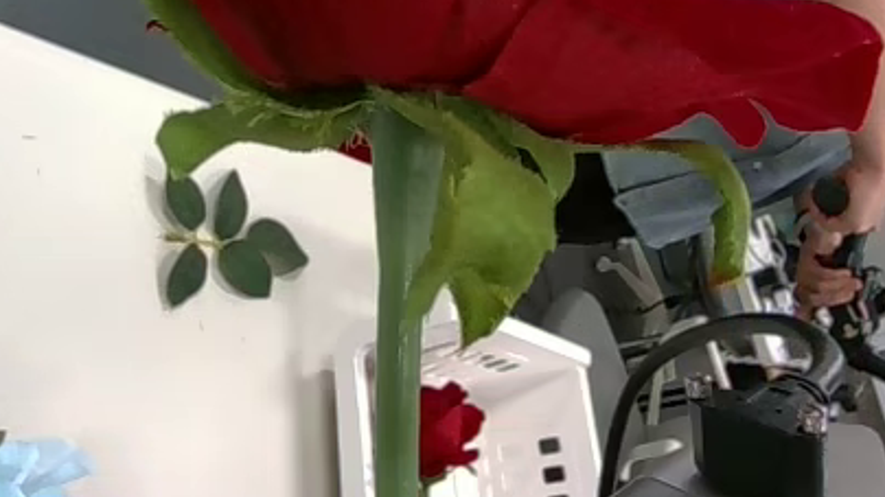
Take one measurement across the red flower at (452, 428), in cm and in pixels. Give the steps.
Real size ~ 6.0 cm
Endpoints: (452, 384), (452, 467)
Apparent size = 467 - 384 = 83 px
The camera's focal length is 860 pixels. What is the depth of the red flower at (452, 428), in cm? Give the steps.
Depth = focal length * real size / apparent size = 860 * 6.0 / 83 = 62.2 cm
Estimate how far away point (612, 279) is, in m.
3.666
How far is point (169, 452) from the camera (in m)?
0.509
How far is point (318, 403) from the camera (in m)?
0.644
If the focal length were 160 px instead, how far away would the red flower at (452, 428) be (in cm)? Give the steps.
Depth = focal length * real size / apparent size = 160 * 6.0 / 83 = 11.6 cm
